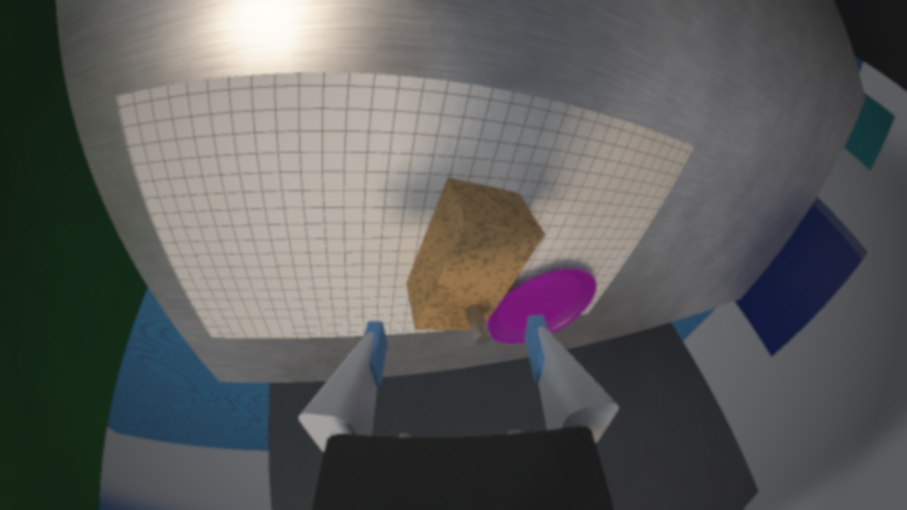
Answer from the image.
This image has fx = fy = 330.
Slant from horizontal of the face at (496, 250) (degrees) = 0
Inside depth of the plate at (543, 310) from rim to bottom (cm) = 1
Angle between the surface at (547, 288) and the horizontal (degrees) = 0
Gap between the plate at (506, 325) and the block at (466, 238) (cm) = 4
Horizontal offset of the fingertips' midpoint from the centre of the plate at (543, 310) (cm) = 21
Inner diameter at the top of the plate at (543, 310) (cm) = 13
